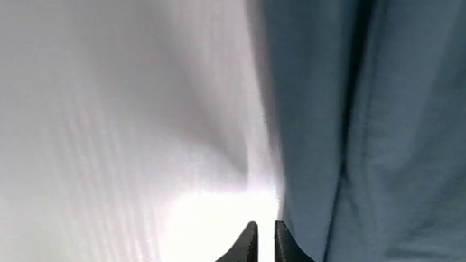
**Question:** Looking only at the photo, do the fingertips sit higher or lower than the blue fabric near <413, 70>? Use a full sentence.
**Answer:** The fingertips are lower in the photo.

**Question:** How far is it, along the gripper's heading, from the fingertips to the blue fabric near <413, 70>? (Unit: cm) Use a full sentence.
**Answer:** Moving straight along its axis, the tool tip reaches the level of the blue fabric near <413, 70> after 3.9 cm.

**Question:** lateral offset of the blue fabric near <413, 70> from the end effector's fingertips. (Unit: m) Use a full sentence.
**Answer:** The off-center distance of the blue fabric near <413, 70> from the gripper centerline is 0.059 m to the right.

